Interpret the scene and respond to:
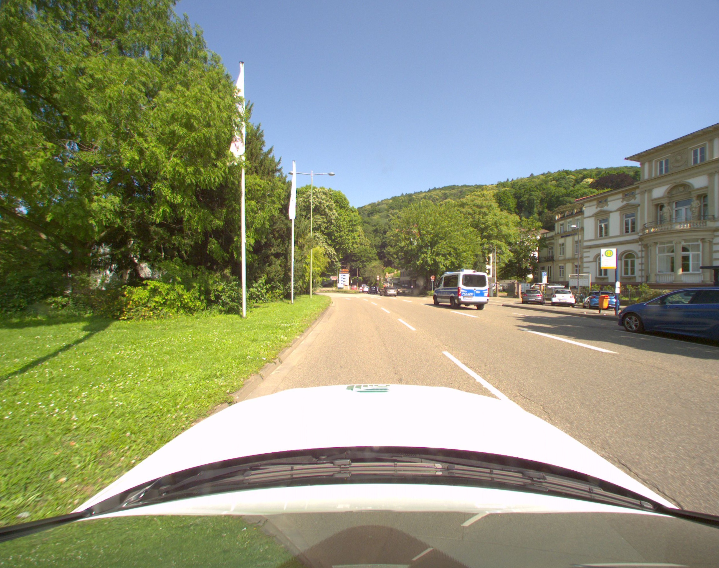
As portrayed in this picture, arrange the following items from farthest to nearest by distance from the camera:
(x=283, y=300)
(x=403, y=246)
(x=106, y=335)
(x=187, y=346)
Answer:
(x=403, y=246)
(x=283, y=300)
(x=106, y=335)
(x=187, y=346)

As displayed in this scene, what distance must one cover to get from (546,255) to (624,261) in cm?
3141

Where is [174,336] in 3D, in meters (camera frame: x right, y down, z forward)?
(-4.82, 1.36, 6.82)

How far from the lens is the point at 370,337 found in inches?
305

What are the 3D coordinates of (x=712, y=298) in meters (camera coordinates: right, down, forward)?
(9.11, 0.41, 7.04)

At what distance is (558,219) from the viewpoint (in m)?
51.9

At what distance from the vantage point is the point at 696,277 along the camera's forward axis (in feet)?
73.4

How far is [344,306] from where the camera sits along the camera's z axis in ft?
62.7

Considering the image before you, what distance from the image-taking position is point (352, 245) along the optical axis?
252 feet

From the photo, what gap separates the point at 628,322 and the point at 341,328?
979 cm

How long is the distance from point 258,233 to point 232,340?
8.02 meters

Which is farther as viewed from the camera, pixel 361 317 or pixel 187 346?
pixel 361 317

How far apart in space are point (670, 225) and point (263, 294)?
119 feet

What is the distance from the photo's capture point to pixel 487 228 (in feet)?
180

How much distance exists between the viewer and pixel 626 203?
2861 cm

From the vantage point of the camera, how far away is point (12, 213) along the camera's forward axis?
9.15m

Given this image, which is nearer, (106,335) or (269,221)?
(106,335)

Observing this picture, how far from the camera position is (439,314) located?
13358 millimetres

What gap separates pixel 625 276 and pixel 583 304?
351 inches

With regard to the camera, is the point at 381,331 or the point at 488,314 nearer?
the point at 381,331

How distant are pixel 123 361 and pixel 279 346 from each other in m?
2.66

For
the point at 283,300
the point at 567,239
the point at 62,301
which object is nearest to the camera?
the point at 62,301

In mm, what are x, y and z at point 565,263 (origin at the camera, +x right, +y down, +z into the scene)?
(37778, -3420, 50667)
